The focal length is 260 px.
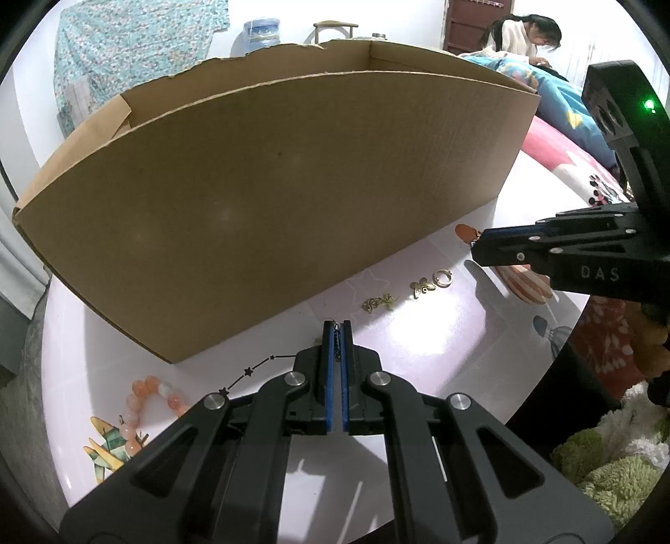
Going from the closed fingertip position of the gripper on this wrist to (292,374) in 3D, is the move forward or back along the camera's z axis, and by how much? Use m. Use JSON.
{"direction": "back", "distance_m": 0.051}

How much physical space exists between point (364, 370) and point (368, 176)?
2.79 inches

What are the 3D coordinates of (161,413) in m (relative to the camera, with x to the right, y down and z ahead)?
(-0.092, 0.077, 0.095)

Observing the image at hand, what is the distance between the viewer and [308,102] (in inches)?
2.24

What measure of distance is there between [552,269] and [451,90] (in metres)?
0.09

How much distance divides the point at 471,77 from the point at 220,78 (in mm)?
240

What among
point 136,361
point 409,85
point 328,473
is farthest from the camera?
point 136,361

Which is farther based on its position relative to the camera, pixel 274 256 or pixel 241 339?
pixel 241 339

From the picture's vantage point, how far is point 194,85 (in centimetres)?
17.2

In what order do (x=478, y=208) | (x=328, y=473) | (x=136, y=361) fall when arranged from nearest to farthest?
(x=328, y=473) → (x=136, y=361) → (x=478, y=208)

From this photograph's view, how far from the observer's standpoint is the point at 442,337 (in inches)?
5.08

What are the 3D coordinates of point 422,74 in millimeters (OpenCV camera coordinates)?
(29, -64, 64)

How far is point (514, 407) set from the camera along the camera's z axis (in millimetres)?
101

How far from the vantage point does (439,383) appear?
113mm

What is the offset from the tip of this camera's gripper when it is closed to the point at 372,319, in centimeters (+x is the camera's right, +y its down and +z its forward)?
(1.9, -0.6, 0.5)

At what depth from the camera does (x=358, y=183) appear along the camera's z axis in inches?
3.63

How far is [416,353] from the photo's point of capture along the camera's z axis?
0.12m

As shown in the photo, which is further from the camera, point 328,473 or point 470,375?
point 470,375

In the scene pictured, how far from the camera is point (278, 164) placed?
0.07 metres

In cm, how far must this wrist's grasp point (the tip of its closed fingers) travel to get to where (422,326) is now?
4.7

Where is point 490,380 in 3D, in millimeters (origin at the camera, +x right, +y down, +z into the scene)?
(84, 63, 113)

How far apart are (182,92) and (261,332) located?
23.1cm

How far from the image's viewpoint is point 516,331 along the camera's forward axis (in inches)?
5.09

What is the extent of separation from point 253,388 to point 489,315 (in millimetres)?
140

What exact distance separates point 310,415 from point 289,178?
71 millimetres

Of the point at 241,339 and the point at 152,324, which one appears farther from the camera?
the point at 241,339

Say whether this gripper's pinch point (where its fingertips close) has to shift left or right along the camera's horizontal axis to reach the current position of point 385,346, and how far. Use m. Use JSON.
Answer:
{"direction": "right", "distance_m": 0.025}
